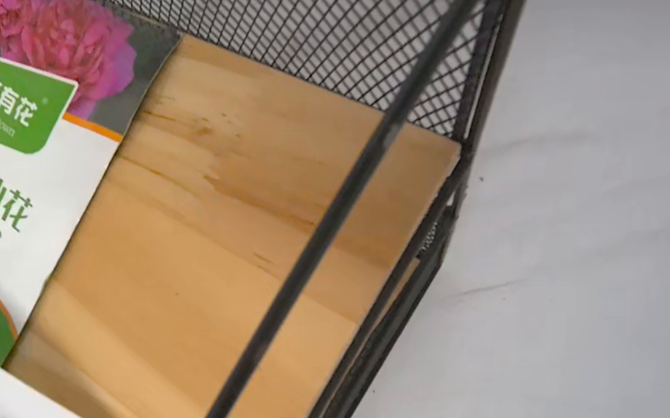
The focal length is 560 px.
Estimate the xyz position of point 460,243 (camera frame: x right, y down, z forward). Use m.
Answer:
(0.062, 0.020, 0.338)

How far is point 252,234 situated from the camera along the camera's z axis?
178 mm

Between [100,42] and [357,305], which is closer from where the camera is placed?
[357,305]

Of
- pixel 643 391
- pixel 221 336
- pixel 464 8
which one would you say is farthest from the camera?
pixel 643 391

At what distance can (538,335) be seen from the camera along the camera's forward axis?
322 millimetres

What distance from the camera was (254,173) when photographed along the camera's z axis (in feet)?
0.598

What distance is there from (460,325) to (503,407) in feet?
0.143

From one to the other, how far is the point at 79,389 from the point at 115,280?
0.124 ft

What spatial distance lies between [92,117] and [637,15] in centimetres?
28.4

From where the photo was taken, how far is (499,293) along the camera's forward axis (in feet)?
1.082

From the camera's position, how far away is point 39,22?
20.7 centimetres

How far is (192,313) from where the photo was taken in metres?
0.173

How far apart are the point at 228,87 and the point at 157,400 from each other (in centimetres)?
9.9

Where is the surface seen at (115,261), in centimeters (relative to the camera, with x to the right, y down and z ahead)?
(-7.4, 1.5, 18.2)

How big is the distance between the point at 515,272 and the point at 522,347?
36mm

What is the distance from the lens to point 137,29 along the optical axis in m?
0.202

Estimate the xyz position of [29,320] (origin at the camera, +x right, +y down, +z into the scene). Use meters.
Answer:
(-0.109, 0.036, 0.181)

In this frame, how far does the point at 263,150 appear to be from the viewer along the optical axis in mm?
184

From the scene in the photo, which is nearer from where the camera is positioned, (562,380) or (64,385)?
(64,385)

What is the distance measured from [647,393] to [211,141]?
0.242m

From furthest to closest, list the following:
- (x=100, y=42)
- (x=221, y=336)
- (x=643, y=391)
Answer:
1. (x=643, y=391)
2. (x=100, y=42)
3. (x=221, y=336)

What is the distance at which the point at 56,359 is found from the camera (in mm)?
176

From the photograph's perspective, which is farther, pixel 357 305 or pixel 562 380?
pixel 562 380
